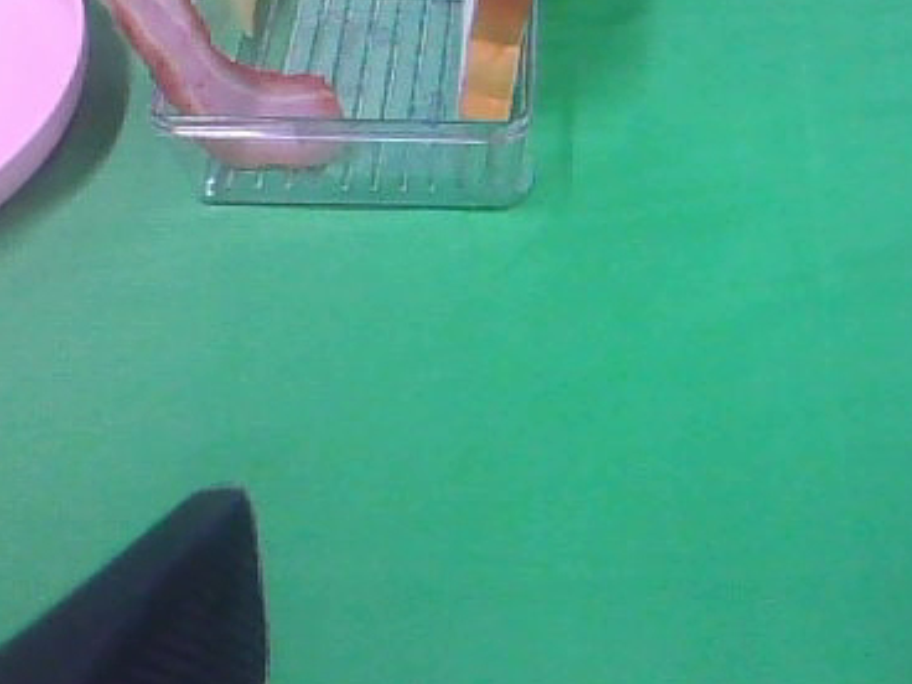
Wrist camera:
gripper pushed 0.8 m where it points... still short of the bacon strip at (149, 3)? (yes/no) No.
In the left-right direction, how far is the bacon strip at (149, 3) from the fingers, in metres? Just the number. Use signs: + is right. -0.143
